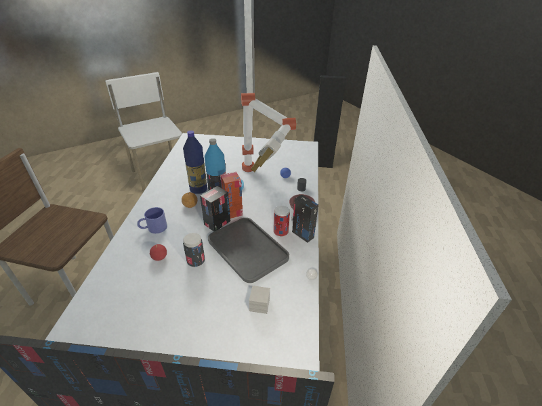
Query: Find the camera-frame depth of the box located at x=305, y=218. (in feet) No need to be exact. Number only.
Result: 4
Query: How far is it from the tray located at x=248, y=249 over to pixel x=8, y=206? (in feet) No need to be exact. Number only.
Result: 5
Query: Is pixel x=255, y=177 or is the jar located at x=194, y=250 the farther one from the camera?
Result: pixel x=255, y=177
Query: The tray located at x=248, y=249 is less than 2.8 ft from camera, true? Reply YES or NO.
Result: NO.
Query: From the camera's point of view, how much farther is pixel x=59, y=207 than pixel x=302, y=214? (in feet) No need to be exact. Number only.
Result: 2
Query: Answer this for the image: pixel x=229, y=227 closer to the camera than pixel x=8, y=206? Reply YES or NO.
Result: YES.
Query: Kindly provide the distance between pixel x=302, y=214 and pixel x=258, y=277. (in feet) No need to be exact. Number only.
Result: 1
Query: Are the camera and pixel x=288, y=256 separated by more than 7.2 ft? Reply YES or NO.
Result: NO.
